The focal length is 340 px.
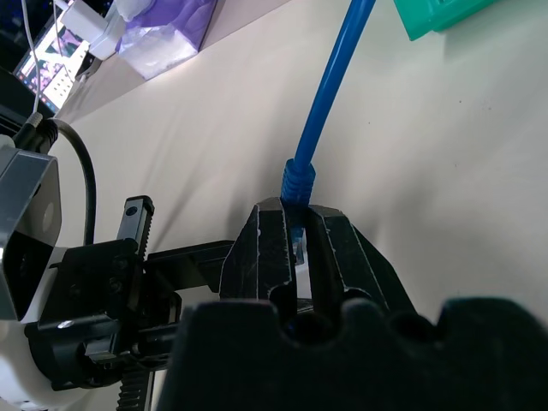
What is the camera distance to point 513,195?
0.365 ft

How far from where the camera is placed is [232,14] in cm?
32.7

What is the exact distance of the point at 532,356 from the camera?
4.8 centimetres

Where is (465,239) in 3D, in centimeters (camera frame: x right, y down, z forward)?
(6.7, 1.2, 11.4)

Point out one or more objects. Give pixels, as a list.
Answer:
- blue cable (330,94)

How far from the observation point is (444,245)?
117mm

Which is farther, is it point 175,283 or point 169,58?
point 169,58

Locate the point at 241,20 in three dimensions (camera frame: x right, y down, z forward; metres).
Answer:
(-0.025, -0.170, 0.309)

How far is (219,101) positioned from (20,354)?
0.679 feet

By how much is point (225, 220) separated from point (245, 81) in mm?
115

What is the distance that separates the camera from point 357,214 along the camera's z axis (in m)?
0.146

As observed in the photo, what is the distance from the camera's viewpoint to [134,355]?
4.86 inches

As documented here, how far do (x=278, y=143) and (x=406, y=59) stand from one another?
0.080 metres

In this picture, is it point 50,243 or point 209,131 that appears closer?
point 50,243

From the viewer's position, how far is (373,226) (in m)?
0.138

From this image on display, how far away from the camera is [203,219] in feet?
0.706

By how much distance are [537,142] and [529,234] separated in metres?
0.034

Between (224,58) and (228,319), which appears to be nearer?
(228,319)
